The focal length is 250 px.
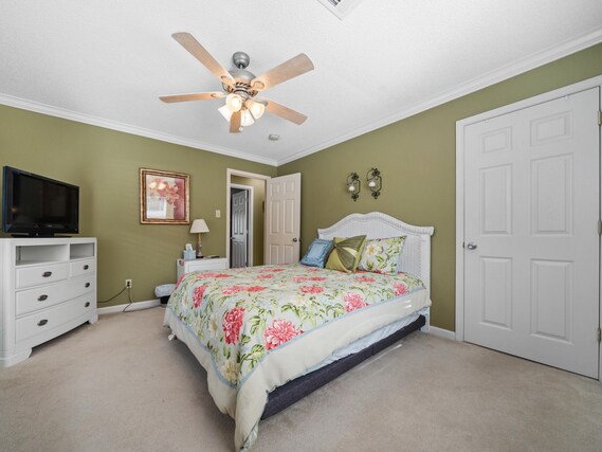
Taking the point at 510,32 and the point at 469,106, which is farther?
the point at 469,106

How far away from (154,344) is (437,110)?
3.68 metres

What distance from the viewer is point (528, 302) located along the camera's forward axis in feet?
7.09

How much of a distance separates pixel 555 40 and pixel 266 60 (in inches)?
86.4

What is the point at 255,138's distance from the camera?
369cm

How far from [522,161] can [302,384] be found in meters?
2.48

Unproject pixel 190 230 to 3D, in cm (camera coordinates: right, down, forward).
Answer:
(-171, 7, 367)

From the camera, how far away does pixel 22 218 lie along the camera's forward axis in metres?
2.04

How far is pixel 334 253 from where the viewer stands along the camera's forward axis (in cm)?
288

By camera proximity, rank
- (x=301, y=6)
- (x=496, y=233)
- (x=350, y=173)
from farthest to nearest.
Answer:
(x=350, y=173) > (x=496, y=233) > (x=301, y=6)

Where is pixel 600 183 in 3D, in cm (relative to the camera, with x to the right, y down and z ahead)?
(210, -30, 188)

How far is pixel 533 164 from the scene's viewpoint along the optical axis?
214cm

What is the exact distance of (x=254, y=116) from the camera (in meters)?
2.04

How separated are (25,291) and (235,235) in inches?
167

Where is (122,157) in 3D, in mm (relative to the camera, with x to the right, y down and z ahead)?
(-2442, -932, 3187)

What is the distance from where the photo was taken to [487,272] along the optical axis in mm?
2374

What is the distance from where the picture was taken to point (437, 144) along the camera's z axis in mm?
2707

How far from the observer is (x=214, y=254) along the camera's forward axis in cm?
404

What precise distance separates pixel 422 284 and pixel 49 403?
3064mm

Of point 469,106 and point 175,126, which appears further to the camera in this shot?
point 175,126

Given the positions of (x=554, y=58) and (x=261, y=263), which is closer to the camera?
(x=554, y=58)

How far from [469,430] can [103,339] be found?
296 centimetres

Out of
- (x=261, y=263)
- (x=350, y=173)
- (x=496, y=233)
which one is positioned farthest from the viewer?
(x=261, y=263)
